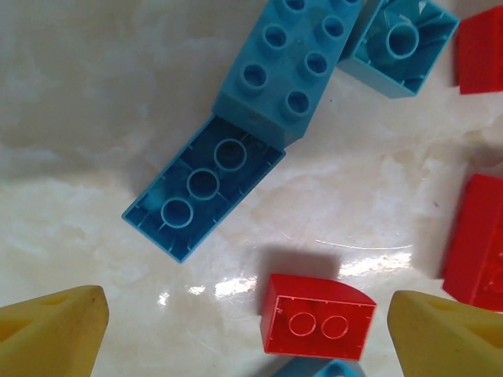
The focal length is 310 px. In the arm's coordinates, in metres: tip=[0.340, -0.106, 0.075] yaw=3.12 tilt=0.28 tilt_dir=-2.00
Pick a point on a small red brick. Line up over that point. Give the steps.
Small red brick: at (319, 318)
Where the gripper would land: (234, 235)
Offset right in the image ≈ 0.039 m
Offset up in the image ≈ -0.035 m
Image right, in the arm's axes = (cos(yaw), sin(yaw)) = (cos(3.12), sin(3.12)) = (-1.000, 0.022)
Image up, in the arm's axes = (-sin(yaw), cos(yaw)) = (-0.022, -1.000)
Move = offset right × image right + offset up × image up = 0.039 × (-1.000, 0.022) + (-0.035) × (-0.022, -1.000) = (-0.038, 0.036) m
Goal = tip + move = (0.340, -0.106) + (-0.038, 0.036) = (0.302, -0.070) m
Distance to move = √((-0.038)² + 0.036²) = 0.052 m
Lined up to begin with (within 0.02 m)? 0.052 ≥ 0.02, so no
